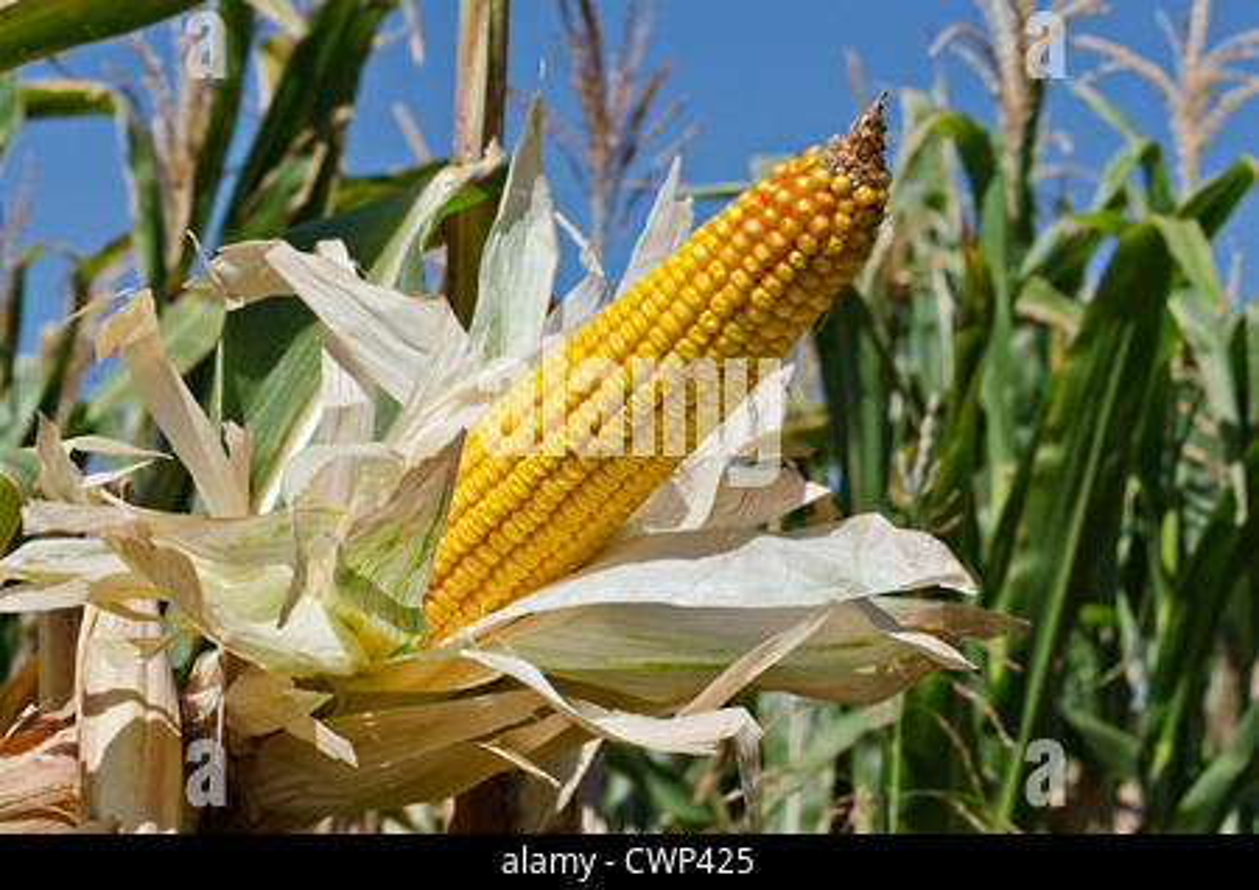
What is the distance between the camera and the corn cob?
47.5 cm
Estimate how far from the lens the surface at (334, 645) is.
47.0 cm
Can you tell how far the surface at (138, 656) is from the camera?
46.0 cm
